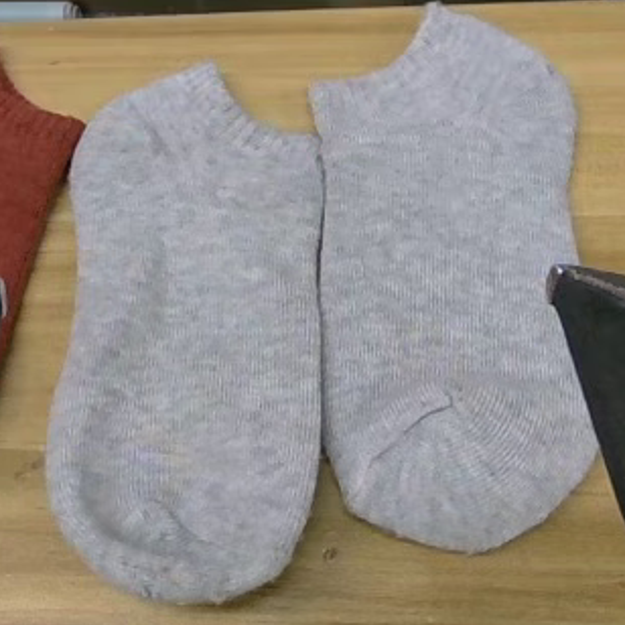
From this photo, how wide is the light grey sock at (183, 445), in millimeters? Tell me briefly.
Looks like 76 mm.
